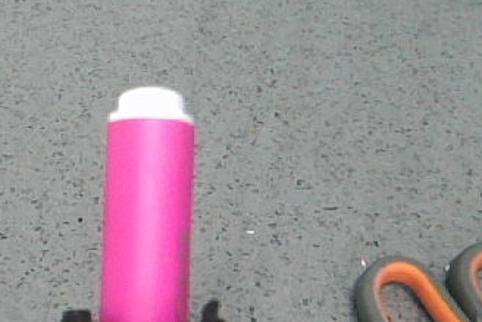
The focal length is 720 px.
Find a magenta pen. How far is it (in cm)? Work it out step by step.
Pixel: (149, 169)
Endpoints: (101, 315), (187, 318)
Apparent span = √((187 − 101)² + (318 − 315)²) = 86 px
Actual span ≈ 1.3 cm
Distance = focal length × actual span ÷ apparent span = 720 × 1.3 ÷ 86 = 10.9 cm
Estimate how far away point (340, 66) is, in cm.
36.8
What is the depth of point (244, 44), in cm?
38.1
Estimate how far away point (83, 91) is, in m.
0.352
